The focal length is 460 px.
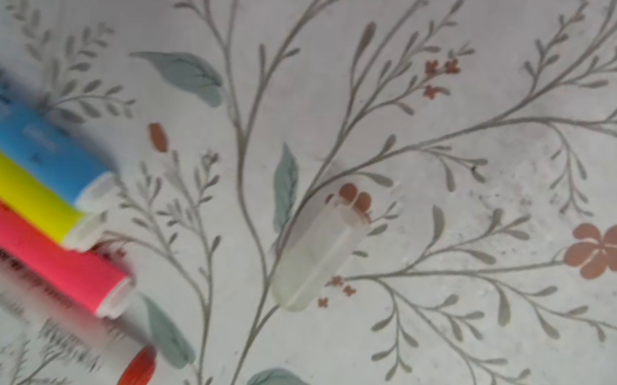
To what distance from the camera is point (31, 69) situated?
165 mm

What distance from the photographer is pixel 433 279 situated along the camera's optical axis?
146 millimetres

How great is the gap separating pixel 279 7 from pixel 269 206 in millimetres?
60

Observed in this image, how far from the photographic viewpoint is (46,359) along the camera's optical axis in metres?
0.210

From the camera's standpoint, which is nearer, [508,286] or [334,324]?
[508,286]

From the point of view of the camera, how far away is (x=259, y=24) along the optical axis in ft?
0.446

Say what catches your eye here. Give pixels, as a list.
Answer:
- clear cap (318, 254)

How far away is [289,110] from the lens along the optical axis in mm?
142

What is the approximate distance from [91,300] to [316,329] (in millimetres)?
80

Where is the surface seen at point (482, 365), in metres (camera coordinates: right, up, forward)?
(0.060, -0.054, 0.151)

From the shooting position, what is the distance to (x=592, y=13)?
109 millimetres

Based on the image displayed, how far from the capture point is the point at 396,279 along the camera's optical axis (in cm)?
15.0

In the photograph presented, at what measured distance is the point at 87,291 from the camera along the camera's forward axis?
172 mm

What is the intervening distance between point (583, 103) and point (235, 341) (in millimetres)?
141

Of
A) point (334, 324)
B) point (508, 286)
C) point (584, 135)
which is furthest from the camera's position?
point (334, 324)

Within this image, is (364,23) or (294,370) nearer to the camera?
(364,23)

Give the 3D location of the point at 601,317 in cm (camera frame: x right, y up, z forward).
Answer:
(9.1, -3.6, 13.4)
